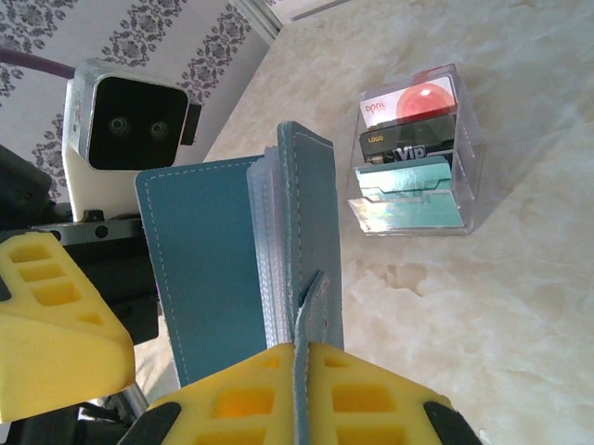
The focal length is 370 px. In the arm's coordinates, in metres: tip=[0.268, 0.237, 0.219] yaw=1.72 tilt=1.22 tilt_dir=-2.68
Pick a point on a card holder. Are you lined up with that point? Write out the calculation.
Card holder: pixel (213, 257)
Where the gripper would land if lowered straight down: (516, 443)
Gap right in the image ≈ -0.038 m
Gap up in the image ≈ 0.045 m
Image right, in the arm's axes = (cos(yaw), sin(yaw)) = (cos(1.72), sin(1.72)) = (-0.149, 0.989)
Image up, in the arm's axes = (-sin(yaw), cos(yaw)) = (-0.989, -0.149)
Move = gap right × image right + gap up × image up = -0.038 × (-0.149, 0.989) + 0.045 × (-0.989, -0.149) = (-0.039, -0.044) m
New position = tip + move = (0.268, 0.237) + (-0.039, -0.044) = (0.229, 0.193) m
Length of the move = √((-0.039)² + (-0.044)²) = 0.059 m
Lined up (within 0.02 m)? 0.059 ≥ 0.02, so no
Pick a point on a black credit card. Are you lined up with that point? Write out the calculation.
Black credit card: pixel (425, 138)
Where the gripper would land if lowered straight down: (516, 443)
Gap right in the image ≈ 0.017 m, after correcting for the viewing angle (in raw pixels, the point is left of the landing spot)
Gap up in the image ≈ 0.217 m
Image right, in the arm's axes = (cos(yaw), sin(yaw)) = (cos(1.72), sin(1.72)) = (-0.149, 0.989)
Image up, in the arm's axes = (-sin(yaw), cos(yaw)) = (-0.989, -0.149)
Move = gap right × image right + gap up × image up = 0.017 × (-0.149, 0.989) + 0.217 × (-0.989, -0.149) = (-0.217, -0.016) m
New position = tip + move = (0.268, 0.237) + (-0.217, -0.016) = (0.051, 0.221) m
Length of the move = √((-0.217)² + (-0.016)²) = 0.218 m
Lined up (within 0.02 m)? 0.218 ≥ 0.02, so no
